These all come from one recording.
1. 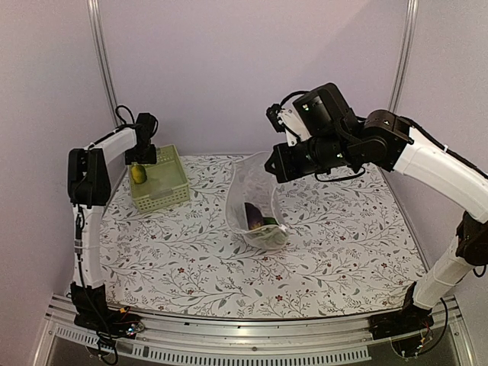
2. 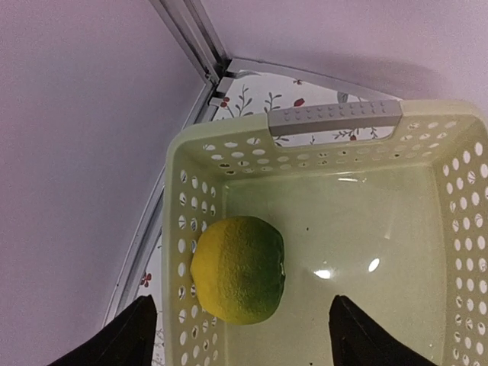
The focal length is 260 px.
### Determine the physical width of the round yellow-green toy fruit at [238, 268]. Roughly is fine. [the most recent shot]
6 centimetres

